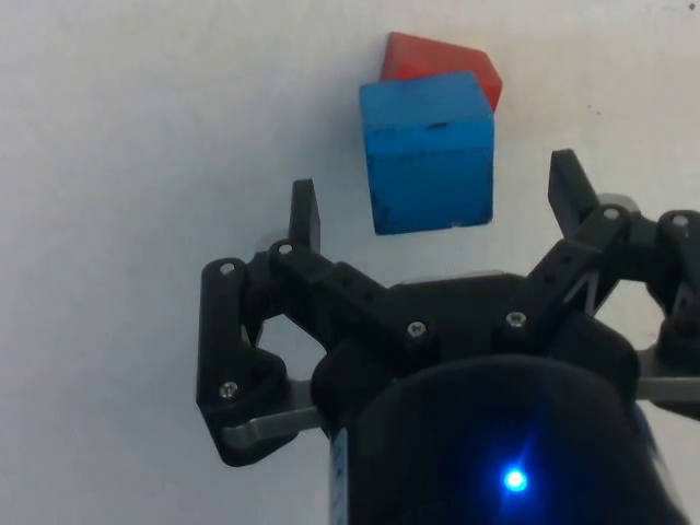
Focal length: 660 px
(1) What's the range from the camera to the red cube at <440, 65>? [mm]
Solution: ~295 mm
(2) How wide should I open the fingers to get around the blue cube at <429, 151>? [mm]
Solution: ~47 mm
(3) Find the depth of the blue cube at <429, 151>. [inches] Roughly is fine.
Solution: ~10 in
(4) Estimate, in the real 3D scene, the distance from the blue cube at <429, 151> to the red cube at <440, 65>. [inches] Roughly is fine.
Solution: ~3 in
